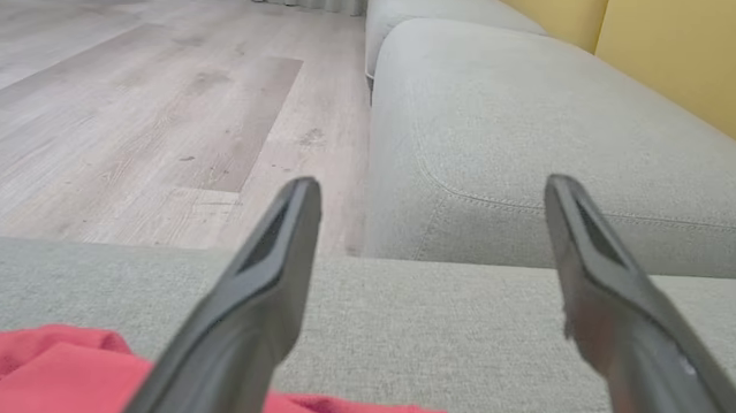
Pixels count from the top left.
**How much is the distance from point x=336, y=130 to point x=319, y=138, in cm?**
8.6 cm.

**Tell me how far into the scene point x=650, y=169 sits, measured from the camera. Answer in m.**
0.629 m.

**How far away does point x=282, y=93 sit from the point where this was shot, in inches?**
72.7 in.

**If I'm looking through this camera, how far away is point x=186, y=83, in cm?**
182.3 cm.

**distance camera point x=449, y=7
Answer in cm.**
177.0 cm.

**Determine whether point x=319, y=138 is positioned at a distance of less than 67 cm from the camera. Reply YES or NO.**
NO.

